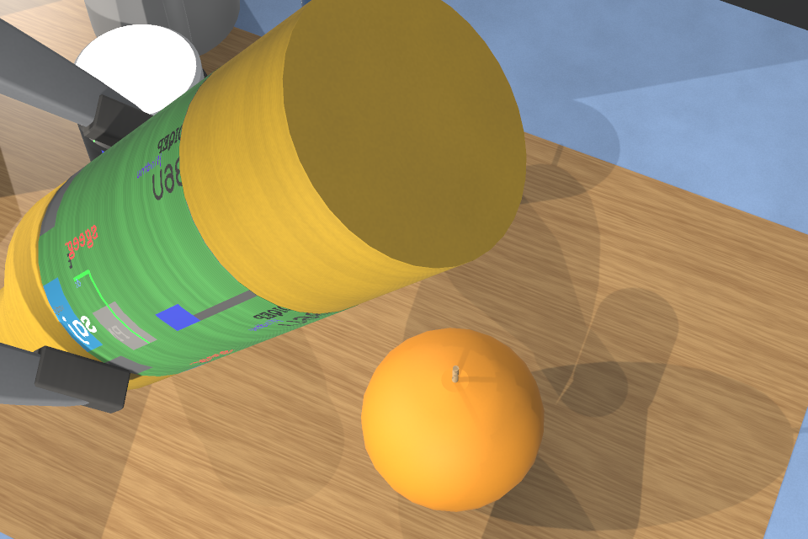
Which one is deeper in the image, point (x=326, y=207) or point (x=717, y=157)?
point (x=717, y=157)
What distance separates the bottle at (x=276, y=193) from the camera (inches)?
9.3
Point (x=705, y=456) — depth (inches)?
22.8
How far is the bottle at (x=276, y=193) to point (x=319, y=402) (inches)?
14.4
i need the depth for point (x=225, y=258)
Use inches.
10.2
camera to point (x=319, y=402) distance pls
Use inches.
23.4
How far from point (x=326, y=207) is point (x=499, y=127) (inches)?
2.0
Estimate how far from the lens point (x=499, y=127) is. Use inches.
10.3
